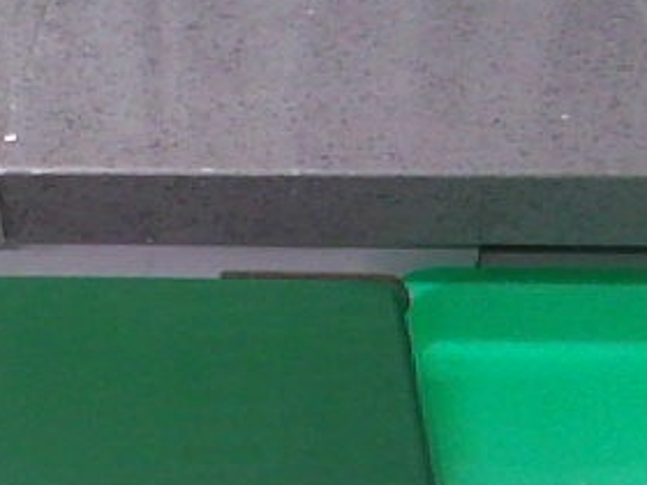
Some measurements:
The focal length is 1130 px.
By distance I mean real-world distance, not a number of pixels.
Question: How far is the spot at (447, 437) from the spot at (380, 84)?
Answer: Straight line: 0.180 metres.

Question: Looking at this photo, what's the depth of the spot at (160, 183)?
Answer: That's 0.510 metres.

Question: Given 1 metre, is the spot at (504, 77) nearer the camera than that? True or false?
Answer: True

Question: Say whether the spot at (447, 437) is located less than 0.9 metres from the camera that shot this. True or false?
Answer: True

Question: Please report the distance between the lens and the spot at (380, 84).
Answer: 0.582 metres or so.

